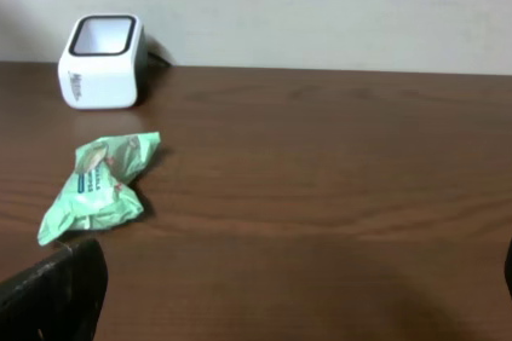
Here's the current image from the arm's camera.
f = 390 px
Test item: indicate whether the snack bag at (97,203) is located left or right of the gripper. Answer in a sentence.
From the hand's current position, the snack bag at (97,203) is to the left.
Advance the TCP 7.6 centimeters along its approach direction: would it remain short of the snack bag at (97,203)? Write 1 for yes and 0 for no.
1
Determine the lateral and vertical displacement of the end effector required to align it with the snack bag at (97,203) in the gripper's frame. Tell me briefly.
Move 15.7 centimeters to the left and 10.7 centimeters down.
